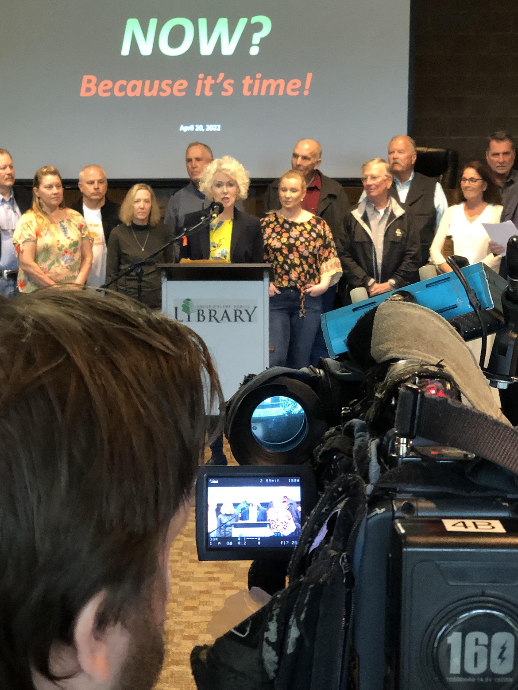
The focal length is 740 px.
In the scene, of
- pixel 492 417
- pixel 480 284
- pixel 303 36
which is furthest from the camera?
pixel 303 36

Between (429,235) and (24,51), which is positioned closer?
(429,235)

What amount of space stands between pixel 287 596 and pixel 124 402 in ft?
1.09

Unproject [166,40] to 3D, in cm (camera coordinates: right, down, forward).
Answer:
(-70, -230, 557)

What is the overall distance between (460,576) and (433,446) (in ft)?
0.44

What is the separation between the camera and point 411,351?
78 cm

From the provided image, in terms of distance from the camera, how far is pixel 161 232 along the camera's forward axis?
13.5 feet

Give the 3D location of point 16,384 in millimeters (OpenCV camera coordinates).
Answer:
(-117, 19, 356)

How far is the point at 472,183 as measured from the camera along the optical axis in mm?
4074

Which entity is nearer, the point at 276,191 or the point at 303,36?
the point at 276,191

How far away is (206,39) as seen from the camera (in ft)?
18.2

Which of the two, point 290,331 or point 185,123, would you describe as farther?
point 185,123

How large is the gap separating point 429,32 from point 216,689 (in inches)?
266

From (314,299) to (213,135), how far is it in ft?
7.76

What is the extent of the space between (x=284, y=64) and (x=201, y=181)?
7.06ft

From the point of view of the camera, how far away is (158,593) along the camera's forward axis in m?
0.45

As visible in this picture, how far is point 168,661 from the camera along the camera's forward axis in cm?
172

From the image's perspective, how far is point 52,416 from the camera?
0.36 metres

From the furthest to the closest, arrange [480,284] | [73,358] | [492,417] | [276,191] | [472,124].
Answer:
[472,124]
[276,191]
[480,284]
[492,417]
[73,358]

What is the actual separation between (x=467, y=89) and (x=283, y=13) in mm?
1960

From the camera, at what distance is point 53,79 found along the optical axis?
18.8 ft

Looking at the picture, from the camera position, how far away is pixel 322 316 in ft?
3.29

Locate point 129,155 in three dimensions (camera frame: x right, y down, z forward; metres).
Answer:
(-1.02, -1.49, 5.82)
